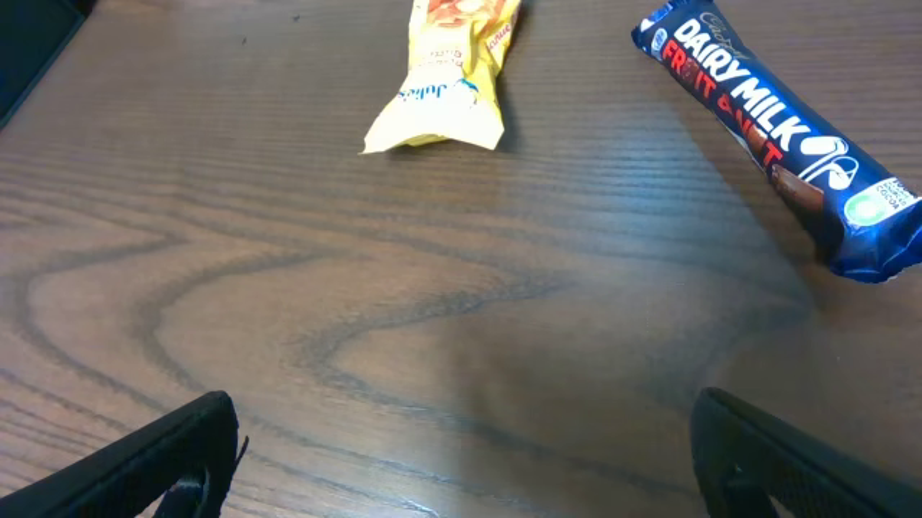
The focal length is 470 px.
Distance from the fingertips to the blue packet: 14.5 centimeters.
